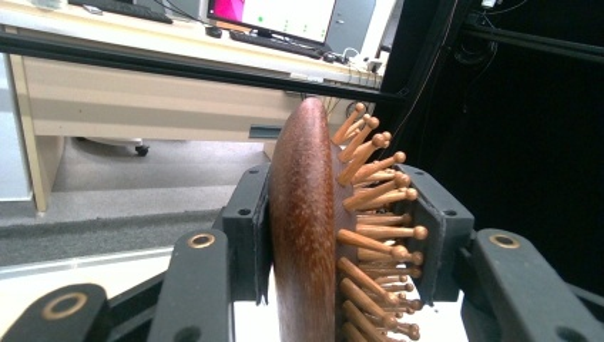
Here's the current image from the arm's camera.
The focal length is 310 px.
In camera coordinates, the peg bristles near (386, 231) have a depth of 9 cm.
From the look of it, the monitor near (275, 14) is 152 cm from the camera.
Comparing how far the spot at (153, 183) and the spot at (134, 305) are from the camera, the nearer is the spot at (134, 305).
